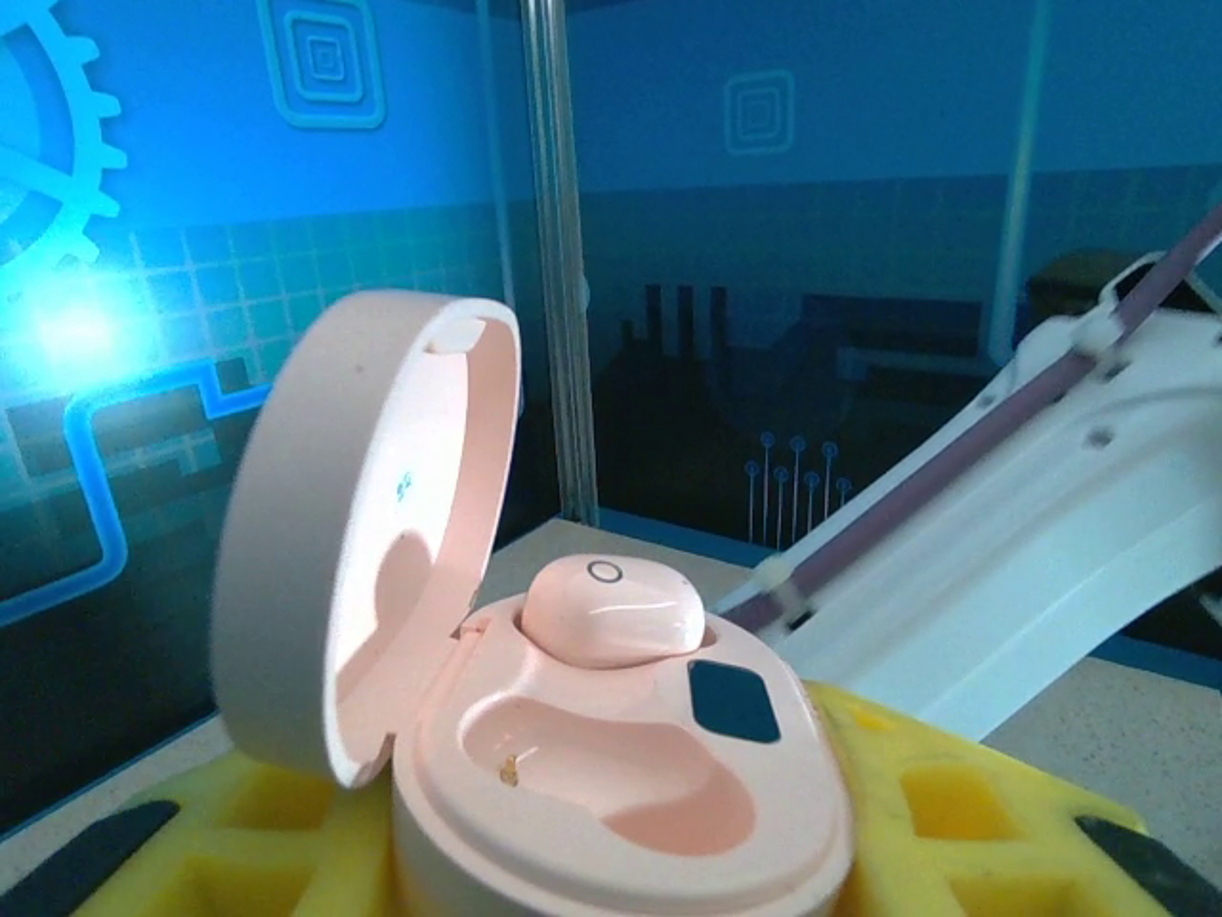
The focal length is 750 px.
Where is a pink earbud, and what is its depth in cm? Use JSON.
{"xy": [611, 608], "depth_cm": 8.0}
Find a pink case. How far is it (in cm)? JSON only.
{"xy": [764, 841], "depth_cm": 5.3}
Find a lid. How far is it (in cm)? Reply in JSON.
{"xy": [363, 574], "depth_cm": 7.2}
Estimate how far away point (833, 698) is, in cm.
7.9
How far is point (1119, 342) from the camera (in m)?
0.180
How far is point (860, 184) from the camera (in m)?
0.708
